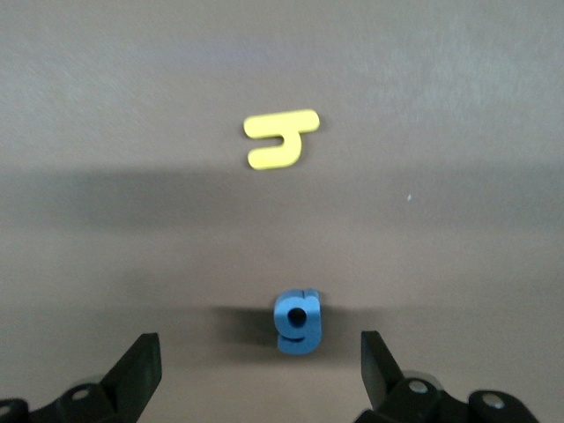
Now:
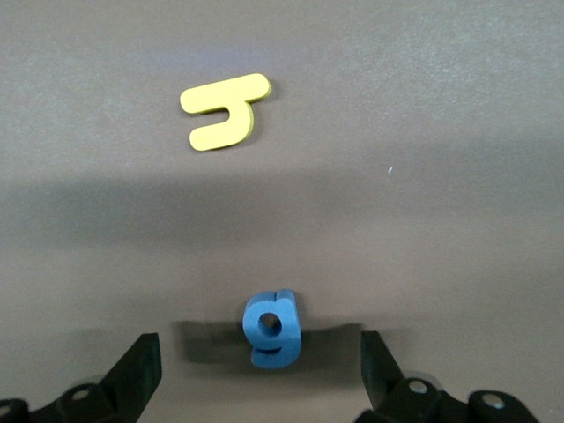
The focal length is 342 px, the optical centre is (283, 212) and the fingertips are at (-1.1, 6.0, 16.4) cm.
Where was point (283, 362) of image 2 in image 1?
[305, 349]
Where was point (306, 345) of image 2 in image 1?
[325, 334]
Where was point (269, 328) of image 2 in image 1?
[296, 319]
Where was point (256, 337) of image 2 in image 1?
[283, 327]
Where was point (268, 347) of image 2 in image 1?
[293, 336]
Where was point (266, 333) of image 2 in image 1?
[293, 324]
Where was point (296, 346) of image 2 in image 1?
[317, 337]
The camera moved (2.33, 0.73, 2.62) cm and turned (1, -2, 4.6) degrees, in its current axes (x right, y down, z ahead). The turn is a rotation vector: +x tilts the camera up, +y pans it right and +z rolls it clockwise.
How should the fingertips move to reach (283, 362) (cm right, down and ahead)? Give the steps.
Match in image 1: (305, 349)
Lens distortion: small
Without the rotation = (305, 349) rotated by (-1, 2, -4.6) degrees = (328, 354)
Shift in x = 328 - 283 = 45 px
Pixels from centre = 328 - 283 = 45 px
Depth = (focal length * move right - pixels from centre * move ahead) / shift = (342 * 2.33 - 45 * 2.62) / 45 = (796.86 - 117.9) / 45 = 678.96 / 45 = 15.1 cm
Right of the camera = (x - centre x) * depth / focal length = (283 - 283) * 15.1 / 342 = 0.0 cm
Down from the camera = (y - centre y) * depth / focal length = (362 - 212) * 15.1 / 342 = 6.6 cm
Offset = (right, down, depth) - fingertips = (0.0, 6.6, 15.1) - (-1.1, 6.0, 16.4) = (1.1, 0.6, -1.3) cm
Is that point where the fingertips would close? yes
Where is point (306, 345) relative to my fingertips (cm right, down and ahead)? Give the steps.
Match in image 1: (325, 334)
Lens distortion: small
Without the rotation = (325, 334) rotated by (-1, 2, -4.6) degrees = (347, 337)
Shift in x = 347 - 306 = 41 px
Pixels from centre = 347 - 283 = 64 px
Depth = (focal length * move right - pixels from centre * move ahead) / shift = (342 * 2.33 - 64 * 2.62) / 41 = (796.86 - 167.68) / 41 = 629.18 / 41 = 15.3 cm
Right of the camera = (x - centre x) * depth / focal length = (306 - 283) * 15.3 / 342 = 1.0 cm
Down from the camera = (y - centre y) * depth / focal length = (345 - 212) * 15.3 / 342 = 6.0 cm
Offset = (right, down, depth) - fingertips = (1.0, 6.0, 15.3) - (-1.1, 6.0, 16.4) = (2.1, 0.0, -1.1) cm
Is that point where the fingertips would close? maybe
